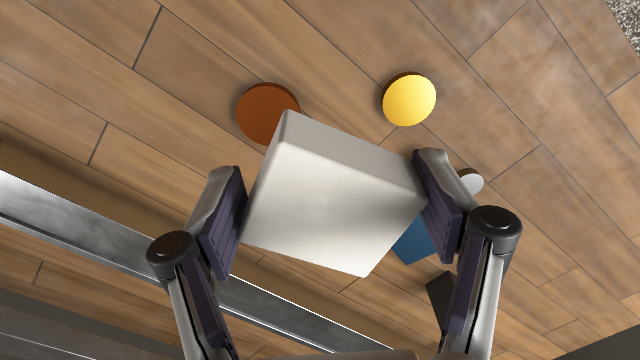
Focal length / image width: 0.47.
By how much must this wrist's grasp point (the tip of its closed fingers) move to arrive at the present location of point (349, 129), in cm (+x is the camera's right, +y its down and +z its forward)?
(3.8, -7.5, 29.7)

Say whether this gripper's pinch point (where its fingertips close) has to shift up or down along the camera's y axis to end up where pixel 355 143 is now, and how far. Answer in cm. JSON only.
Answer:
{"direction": "up", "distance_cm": 1.8}

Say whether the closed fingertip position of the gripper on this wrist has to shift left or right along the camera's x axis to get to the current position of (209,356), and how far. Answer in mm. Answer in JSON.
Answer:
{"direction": "left", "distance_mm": 30}

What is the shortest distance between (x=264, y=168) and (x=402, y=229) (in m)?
0.06

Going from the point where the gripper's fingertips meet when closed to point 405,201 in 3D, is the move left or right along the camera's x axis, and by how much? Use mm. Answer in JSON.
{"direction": "right", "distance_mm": 28}

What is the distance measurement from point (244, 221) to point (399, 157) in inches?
2.73

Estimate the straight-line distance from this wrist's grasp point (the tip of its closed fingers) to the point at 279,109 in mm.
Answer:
285

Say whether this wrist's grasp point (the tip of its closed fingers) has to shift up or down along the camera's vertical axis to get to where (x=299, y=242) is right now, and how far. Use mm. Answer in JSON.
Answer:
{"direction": "down", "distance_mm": 21}

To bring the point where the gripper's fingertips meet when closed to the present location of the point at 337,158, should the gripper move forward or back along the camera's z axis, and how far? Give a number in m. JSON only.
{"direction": "back", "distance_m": 0.030}

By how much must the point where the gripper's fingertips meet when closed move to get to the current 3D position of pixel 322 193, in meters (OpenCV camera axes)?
(-0.002, 0.001, -0.027)

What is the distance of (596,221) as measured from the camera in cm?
54.0

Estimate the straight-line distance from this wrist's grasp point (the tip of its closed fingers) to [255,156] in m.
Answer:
0.34

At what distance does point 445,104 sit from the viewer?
415 mm

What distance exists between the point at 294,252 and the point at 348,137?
0.05m

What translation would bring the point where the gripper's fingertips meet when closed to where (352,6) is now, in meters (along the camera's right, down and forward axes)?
(0.033, -0.200, 0.211)

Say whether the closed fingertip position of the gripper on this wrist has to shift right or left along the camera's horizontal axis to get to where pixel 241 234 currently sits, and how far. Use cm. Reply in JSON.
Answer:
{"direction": "left", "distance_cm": 3.4}

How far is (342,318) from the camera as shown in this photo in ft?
2.10

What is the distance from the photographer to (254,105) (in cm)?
39.5

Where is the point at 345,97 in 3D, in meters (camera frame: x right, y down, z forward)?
(0.034, -0.109, 0.407)

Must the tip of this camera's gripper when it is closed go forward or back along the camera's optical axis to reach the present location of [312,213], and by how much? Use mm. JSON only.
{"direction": "back", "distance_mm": 21}
